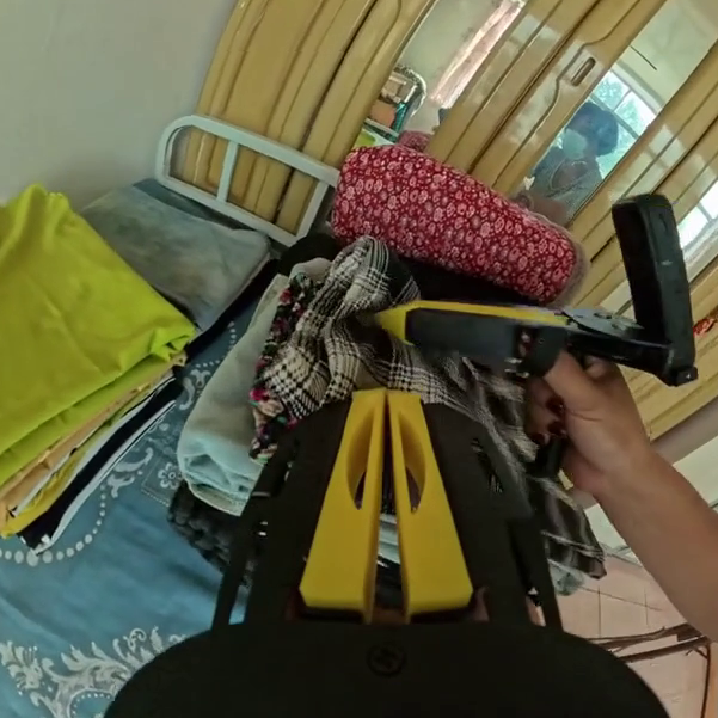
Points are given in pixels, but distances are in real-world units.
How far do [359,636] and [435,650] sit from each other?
1.3 centimetres

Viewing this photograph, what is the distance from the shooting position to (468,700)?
33 mm

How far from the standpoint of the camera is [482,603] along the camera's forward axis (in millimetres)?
54

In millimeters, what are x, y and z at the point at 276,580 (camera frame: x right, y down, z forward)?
(-18, 46, 60)

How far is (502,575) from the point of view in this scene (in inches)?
2.25

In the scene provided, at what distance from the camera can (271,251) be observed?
44.96 inches

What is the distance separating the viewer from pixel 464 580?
2.28 inches

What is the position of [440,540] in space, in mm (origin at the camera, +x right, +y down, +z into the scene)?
(18, 41, 67)

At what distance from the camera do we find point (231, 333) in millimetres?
893

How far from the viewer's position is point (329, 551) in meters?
0.066

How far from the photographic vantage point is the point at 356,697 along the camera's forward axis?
0.115 feet

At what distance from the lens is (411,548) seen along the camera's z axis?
2.60 inches

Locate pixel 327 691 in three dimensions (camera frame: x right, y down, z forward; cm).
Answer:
(-0.6, 5.2, 3.6)

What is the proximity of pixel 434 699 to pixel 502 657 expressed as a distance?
0.014m
